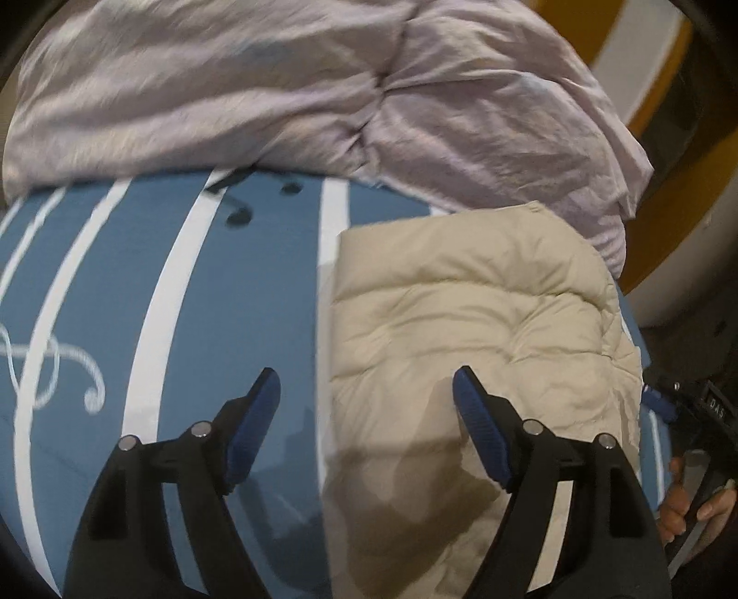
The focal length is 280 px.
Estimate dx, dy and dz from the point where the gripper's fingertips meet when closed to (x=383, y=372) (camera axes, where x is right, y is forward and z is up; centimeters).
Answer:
(0.8, 0.7, -0.1)

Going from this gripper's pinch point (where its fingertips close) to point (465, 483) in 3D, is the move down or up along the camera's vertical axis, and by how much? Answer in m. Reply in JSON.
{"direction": "down", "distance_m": 0.042}

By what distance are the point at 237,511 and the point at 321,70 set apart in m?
0.376

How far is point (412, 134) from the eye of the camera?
27.9cm

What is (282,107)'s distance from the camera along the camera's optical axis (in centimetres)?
22.5

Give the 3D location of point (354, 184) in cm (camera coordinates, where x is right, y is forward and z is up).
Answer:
(-1.5, 30.8, 13.4)

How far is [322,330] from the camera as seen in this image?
19.8cm

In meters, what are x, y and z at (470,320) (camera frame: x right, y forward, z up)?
(0.055, 0.145, -0.011)

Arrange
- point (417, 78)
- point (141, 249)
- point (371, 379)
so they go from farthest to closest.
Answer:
1. point (417, 78)
2. point (141, 249)
3. point (371, 379)

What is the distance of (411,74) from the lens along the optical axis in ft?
0.805

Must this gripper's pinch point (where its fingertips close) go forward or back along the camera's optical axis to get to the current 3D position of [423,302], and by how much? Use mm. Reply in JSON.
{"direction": "forward", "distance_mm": 25}

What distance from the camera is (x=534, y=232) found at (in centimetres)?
17.2

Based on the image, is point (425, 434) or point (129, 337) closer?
point (425, 434)

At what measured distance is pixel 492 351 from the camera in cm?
13.7

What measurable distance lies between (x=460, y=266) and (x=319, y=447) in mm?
138

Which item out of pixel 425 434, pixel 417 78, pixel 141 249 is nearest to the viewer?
pixel 425 434

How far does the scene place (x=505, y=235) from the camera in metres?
0.169

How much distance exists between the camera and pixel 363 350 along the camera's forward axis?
0.497 feet

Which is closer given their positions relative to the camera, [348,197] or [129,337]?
[129,337]

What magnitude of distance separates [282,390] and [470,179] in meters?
0.298

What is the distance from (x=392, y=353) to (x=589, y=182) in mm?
377

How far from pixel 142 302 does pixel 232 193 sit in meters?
0.142

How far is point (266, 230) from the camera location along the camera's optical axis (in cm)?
23.4

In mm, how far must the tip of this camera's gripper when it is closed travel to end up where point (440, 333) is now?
43

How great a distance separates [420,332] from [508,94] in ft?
0.948

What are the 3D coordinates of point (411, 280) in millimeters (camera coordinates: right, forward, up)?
(25, 164, 12)

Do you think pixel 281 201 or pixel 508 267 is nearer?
pixel 508 267
